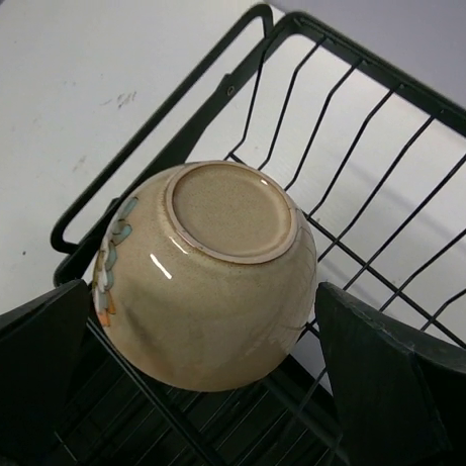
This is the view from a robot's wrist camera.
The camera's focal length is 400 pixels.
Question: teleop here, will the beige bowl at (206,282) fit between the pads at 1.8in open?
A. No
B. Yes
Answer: A. No

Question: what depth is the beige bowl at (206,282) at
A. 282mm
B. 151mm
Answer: B. 151mm

